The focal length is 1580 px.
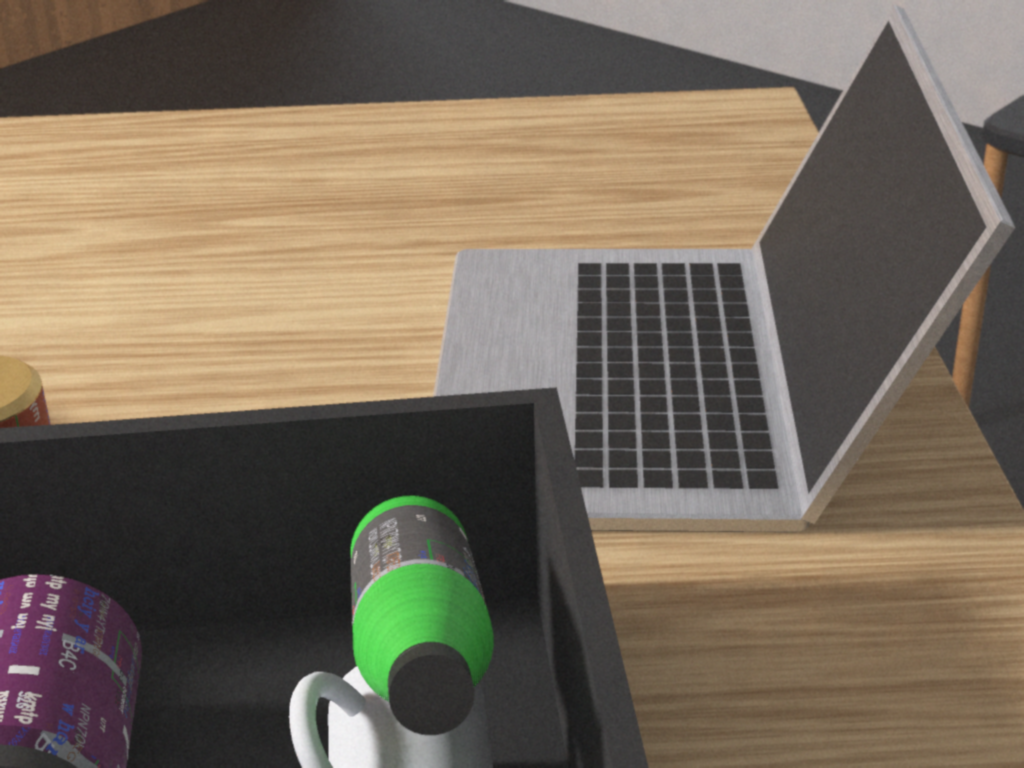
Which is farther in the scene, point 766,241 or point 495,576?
point 766,241

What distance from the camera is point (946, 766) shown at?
0.698 metres

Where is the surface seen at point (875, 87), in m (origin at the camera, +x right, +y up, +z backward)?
(0.225, 0.184, -0.977)

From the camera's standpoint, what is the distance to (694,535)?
84.3 centimetres

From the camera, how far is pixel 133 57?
3606 mm

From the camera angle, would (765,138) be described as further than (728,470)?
Yes

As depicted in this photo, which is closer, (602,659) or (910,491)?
(602,659)

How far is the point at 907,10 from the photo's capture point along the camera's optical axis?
316.0 centimetres

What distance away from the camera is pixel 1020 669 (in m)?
0.749

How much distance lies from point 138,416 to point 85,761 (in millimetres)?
366

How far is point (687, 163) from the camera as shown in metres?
1.253

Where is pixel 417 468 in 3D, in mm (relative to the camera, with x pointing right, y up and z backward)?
(-45, -40, -748)

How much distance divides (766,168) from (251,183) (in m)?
0.405

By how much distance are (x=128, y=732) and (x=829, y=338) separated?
44.5 cm

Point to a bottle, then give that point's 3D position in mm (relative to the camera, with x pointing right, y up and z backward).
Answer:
(419, 613), at (-34, -84, -577)

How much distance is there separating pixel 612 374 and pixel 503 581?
8.27 inches

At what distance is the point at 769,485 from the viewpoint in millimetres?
858

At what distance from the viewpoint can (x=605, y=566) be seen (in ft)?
2.698
